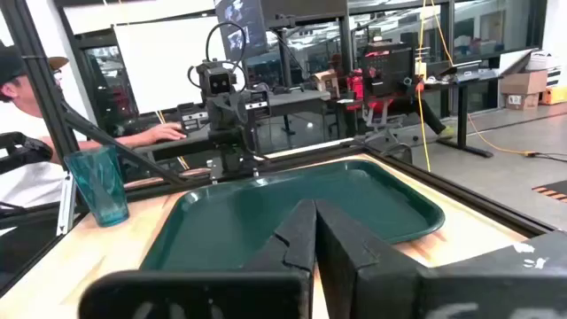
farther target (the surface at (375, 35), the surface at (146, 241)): surface at (375, 35)
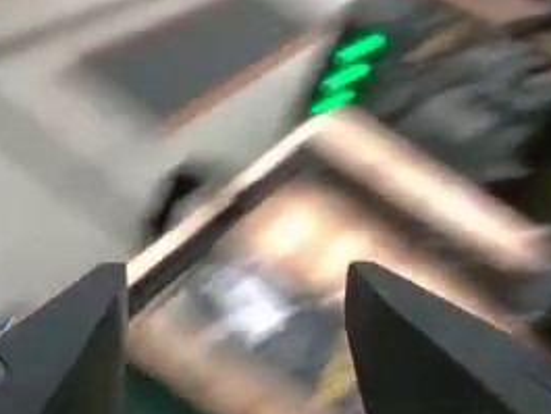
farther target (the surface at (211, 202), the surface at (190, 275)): surface at (211, 202)
